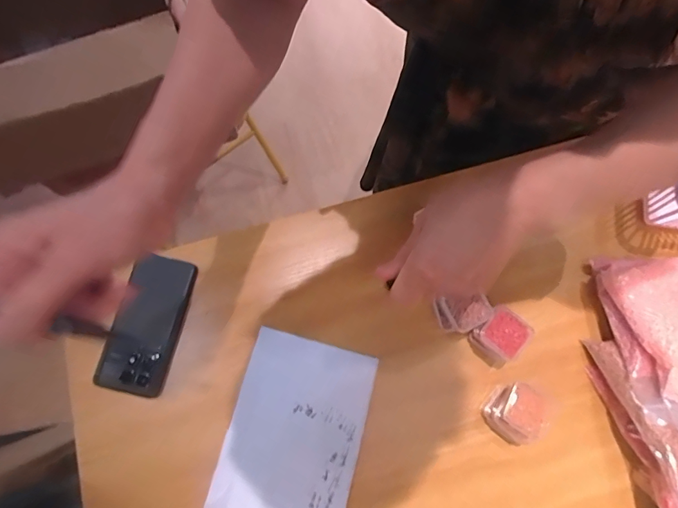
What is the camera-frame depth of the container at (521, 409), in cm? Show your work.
Edge pixels: (492, 393), (542, 433)
True size parallel to the image plane ≈ 6.9 cm
Apparent size = √((542 − 492)² + (433 − 393)²) = 64 px
Focal length ≈ 400 px
Distance = focal length × true size / apparent size = 400 × 6.9 / 64 = 43.1 cm
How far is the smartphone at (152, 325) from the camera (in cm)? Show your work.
Edge pixels: (168, 257), (125, 393)
True size parallel to the image plane ≈ 16.9 cm
Apparent size = √((168 − 125)² + (393 − 257)²) = 143 px
Distance = focal length × true size / apparent size = 400 × 16.9 / 143 = 47.3 cm
